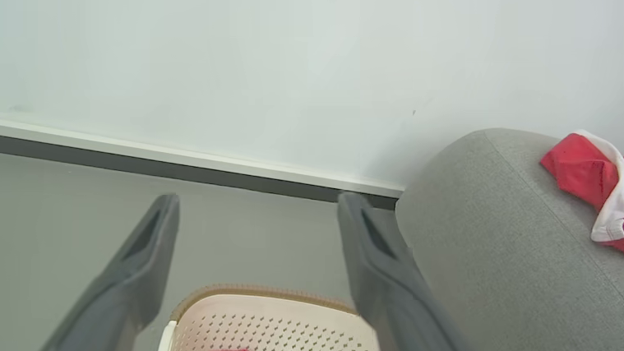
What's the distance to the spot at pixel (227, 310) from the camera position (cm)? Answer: about 46.9 centimetres
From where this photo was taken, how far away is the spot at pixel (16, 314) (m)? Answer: about 0.459 metres
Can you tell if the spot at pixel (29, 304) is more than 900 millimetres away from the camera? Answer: no
